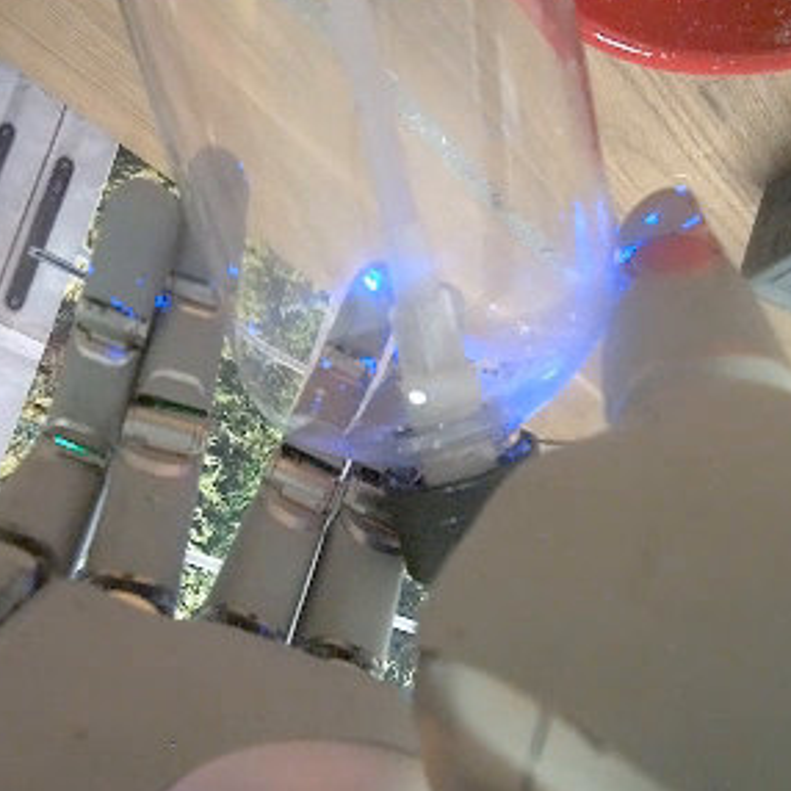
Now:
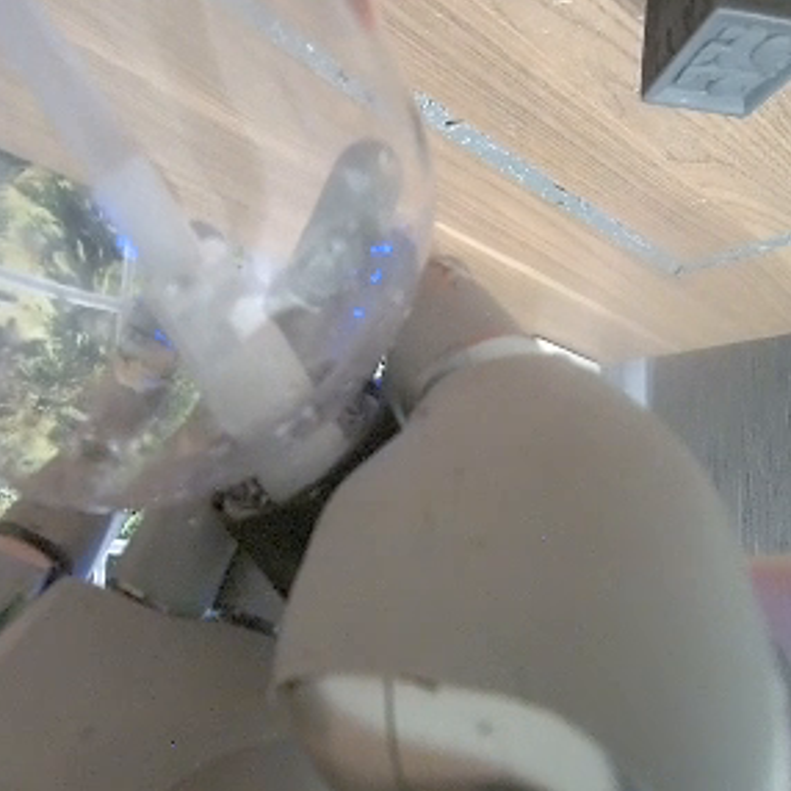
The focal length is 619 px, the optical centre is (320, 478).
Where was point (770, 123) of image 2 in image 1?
out of view
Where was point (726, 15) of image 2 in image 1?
out of view
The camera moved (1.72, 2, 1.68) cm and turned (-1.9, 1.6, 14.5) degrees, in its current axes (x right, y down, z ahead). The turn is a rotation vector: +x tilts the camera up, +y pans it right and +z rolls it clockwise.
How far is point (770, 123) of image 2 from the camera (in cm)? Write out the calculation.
Same point in image 1: out of view, so can't triangulate
Depth by eye ≈ 38.0 cm
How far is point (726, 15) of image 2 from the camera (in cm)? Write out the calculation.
Same point in image 1: out of view, so can't triangulate
Depth by eye ≈ 25.1 cm
